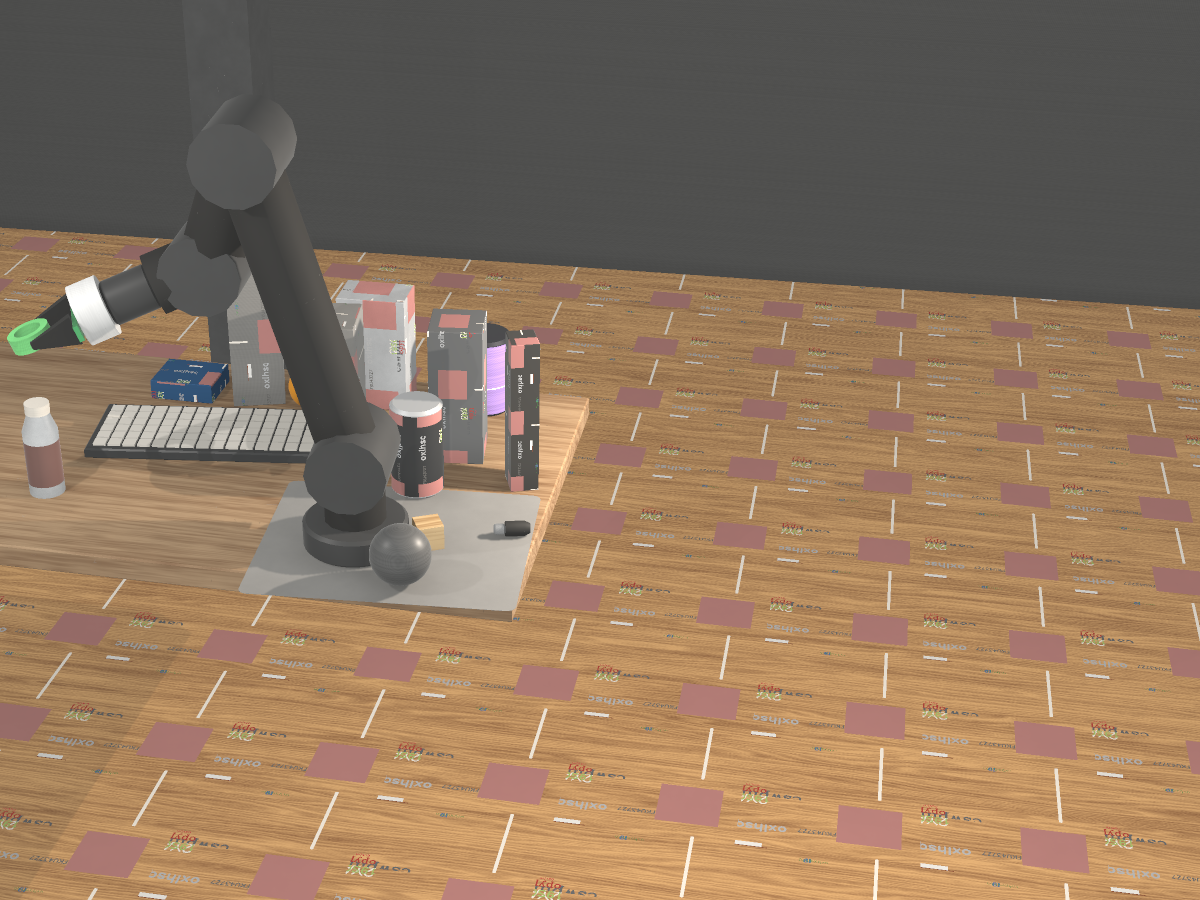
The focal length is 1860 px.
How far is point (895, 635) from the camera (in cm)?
362.2
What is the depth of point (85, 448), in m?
2.388
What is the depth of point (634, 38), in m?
4.908
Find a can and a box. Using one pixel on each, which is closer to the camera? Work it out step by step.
Can: at (418, 445), depth ≈ 228.0 cm
Box: at (190, 381), depth ≈ 253.5 cm
Depths: 228.0 < 253.5
Answer: can
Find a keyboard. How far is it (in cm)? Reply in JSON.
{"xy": [201, 434], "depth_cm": 242.2}
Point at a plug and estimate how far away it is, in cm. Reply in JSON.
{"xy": [512, 528], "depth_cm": 223.4}
